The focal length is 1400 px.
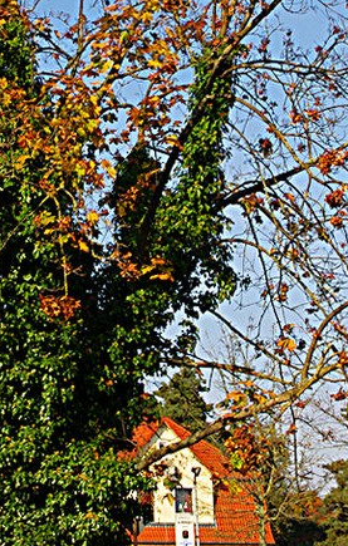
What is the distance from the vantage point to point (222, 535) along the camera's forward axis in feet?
190

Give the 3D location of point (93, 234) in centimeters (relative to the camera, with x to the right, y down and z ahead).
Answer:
(-103, -50, 1783)

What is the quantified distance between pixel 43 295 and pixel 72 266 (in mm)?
609

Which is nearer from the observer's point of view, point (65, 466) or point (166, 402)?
point (65, 466)

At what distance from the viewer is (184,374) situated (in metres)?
21.2

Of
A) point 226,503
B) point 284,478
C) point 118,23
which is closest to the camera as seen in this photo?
point 118,23

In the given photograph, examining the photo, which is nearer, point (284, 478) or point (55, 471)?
point (55, 471)

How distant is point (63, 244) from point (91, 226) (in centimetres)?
48

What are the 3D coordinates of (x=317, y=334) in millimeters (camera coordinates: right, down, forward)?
(1761, 752, 17303)

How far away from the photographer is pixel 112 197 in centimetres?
1918

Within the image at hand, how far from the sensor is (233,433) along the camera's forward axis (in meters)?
18.4

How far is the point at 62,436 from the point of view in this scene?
18514mm

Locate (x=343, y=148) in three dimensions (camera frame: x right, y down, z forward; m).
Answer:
(2.07, -1.52, 17.00)

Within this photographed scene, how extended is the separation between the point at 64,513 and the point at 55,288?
116 inches

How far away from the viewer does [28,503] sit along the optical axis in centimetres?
1843

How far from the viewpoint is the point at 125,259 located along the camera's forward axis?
18.4 metres

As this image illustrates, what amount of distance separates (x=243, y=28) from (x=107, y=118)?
7.53 feet

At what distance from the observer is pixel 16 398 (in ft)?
60.7

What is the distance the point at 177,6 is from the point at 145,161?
9.09ft

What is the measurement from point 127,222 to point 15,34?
2986 mm

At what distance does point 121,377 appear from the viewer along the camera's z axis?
739 inches

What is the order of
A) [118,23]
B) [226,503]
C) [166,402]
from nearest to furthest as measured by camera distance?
[118,23], [166,402], [226,503]

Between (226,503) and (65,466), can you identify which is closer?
(65,466)
